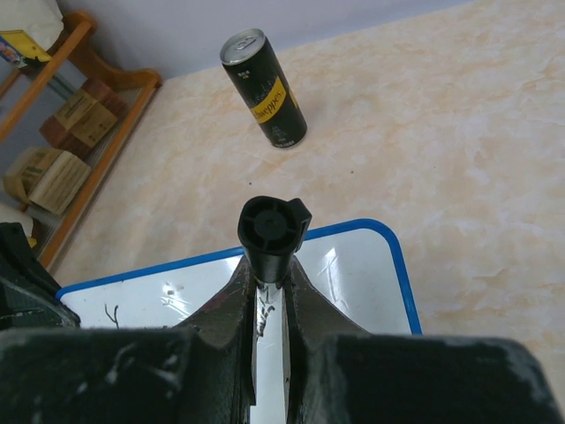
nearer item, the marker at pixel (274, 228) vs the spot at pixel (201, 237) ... marker at pixel (274, 228)
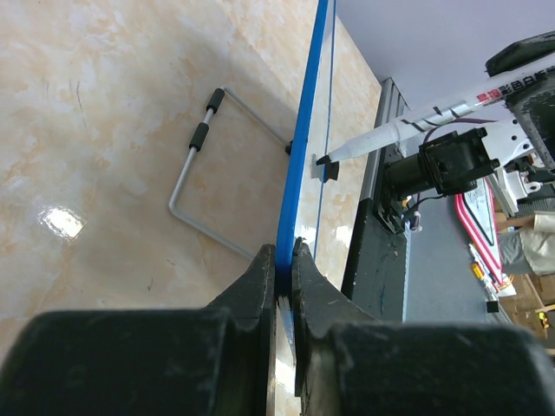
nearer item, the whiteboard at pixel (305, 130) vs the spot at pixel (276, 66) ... whiteboard at pixel (305, 130)
